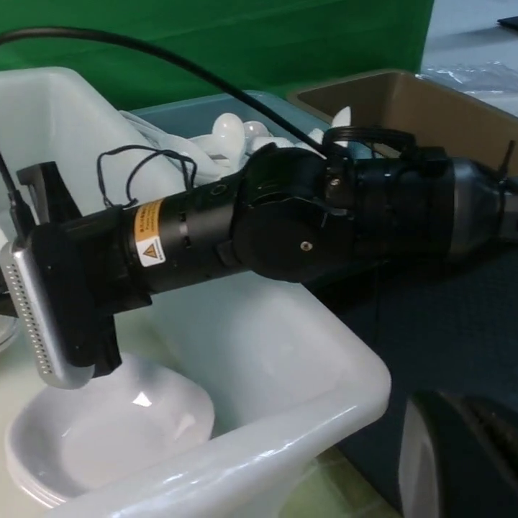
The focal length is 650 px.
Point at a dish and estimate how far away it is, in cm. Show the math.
Location: (92, 432)
Endpoints: (13, 463), (196, 384)
Apparent span = sqrt((196 - 13)^2 + (463 - 384)^2) = 199 px
Actual span: about 13.3 cm
Depth = focal length * actual span / apparent span = 650 * 13.3 / 199 = 43.4 cm
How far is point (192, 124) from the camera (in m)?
0.774
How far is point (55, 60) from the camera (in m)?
0.681
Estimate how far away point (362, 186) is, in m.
0.343
